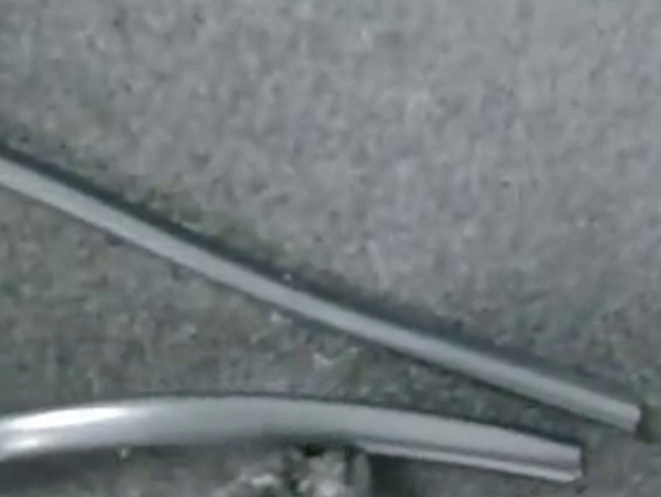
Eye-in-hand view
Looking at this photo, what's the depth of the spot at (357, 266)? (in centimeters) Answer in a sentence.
The range from the camera to the spot at (357, 266) is 11.9 centimeters.
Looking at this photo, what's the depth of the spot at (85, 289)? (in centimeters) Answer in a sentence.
The range from the camera to the spot at (85, 289) is 12.3 centimeters.
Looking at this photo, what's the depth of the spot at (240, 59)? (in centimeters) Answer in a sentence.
The range from the camera to the spot at (240, 59) is 11.6 centimeters.
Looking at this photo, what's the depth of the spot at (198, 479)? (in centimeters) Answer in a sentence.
The range from the camera to the spot at (198, 479) is 12.7 centimeters.
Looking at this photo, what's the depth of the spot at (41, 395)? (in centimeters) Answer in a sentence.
The range from the camera to the spot at (41, 395) is 12.6 centimeters.
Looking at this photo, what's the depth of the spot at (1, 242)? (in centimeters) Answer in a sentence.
The range from the camera to the spot at (1, 242) is 12.3 centimeters.
